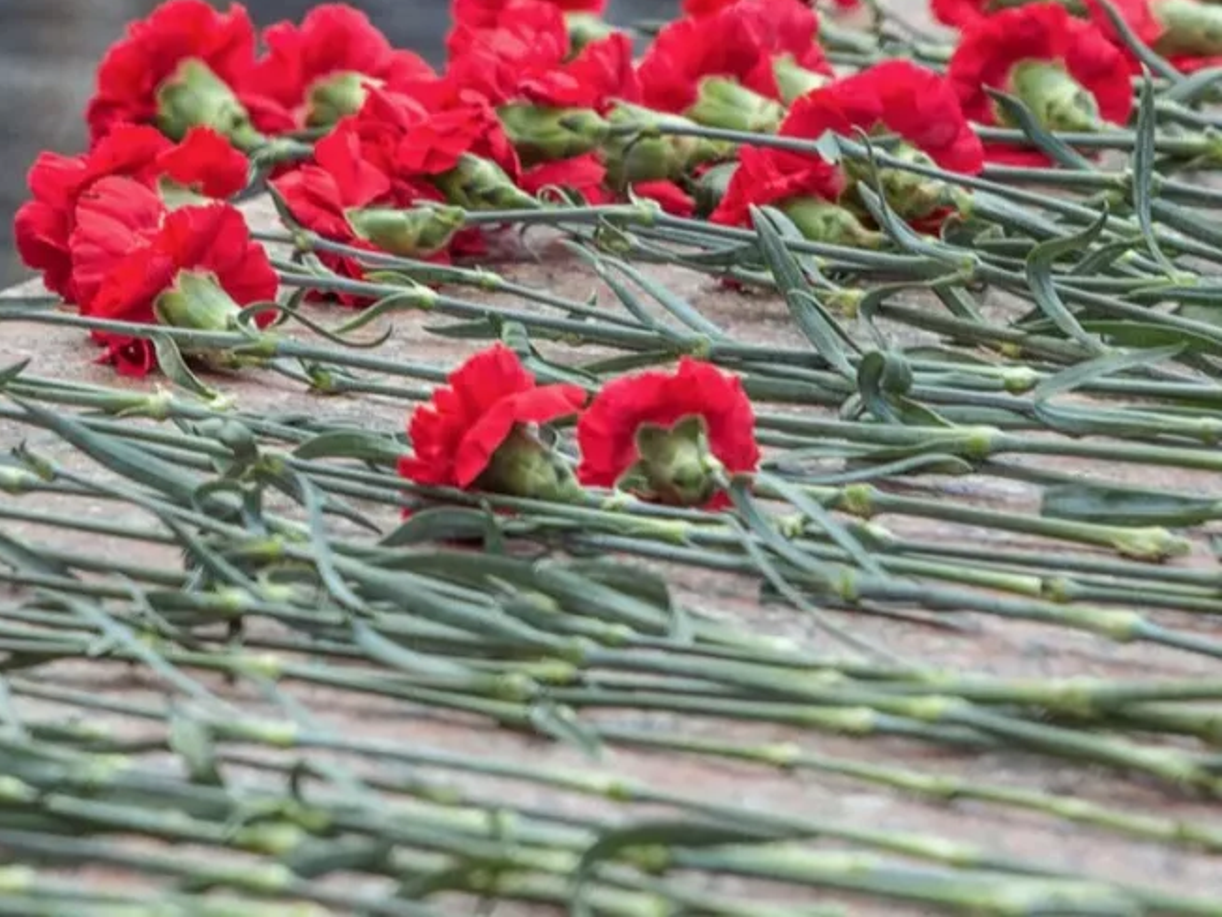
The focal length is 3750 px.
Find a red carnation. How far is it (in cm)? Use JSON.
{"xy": [109, 162], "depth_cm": 112.9}
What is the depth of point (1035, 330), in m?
1.079
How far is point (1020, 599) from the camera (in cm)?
95.6
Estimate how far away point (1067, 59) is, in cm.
126.0
